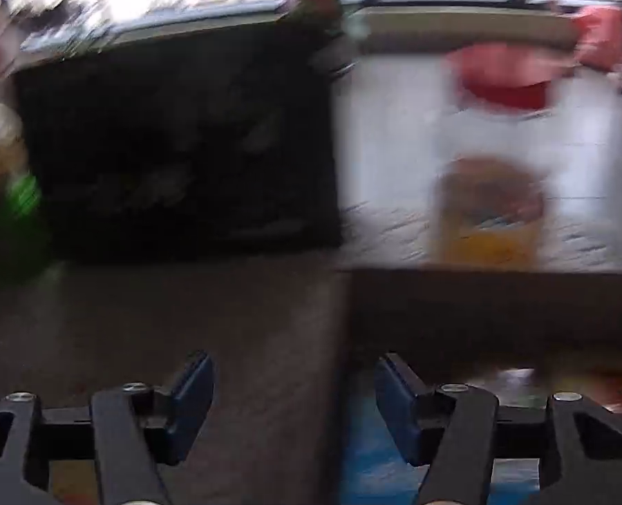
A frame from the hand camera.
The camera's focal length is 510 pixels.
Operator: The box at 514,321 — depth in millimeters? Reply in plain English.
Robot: Relative to the camera, the box at 514,321 sits at a depth of 252mm.
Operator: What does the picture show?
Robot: A blurry view past two dark gripper fingers shows a large black rectangular object, a clear container with a red lid, and an open compartment holding blue and other colored items.
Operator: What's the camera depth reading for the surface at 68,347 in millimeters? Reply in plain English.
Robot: The camera is separated from the surface at 68,347 by 313mm.
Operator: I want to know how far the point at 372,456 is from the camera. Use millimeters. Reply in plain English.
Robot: The point at 372,456 sits 189mm from the camera.
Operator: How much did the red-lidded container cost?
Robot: Can't tell from a photo.
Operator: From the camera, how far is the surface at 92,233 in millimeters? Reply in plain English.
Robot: In this image, the depth of the surface at 92,233 is roughly 358mm.
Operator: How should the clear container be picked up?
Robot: Grip its sides and keep it upright.
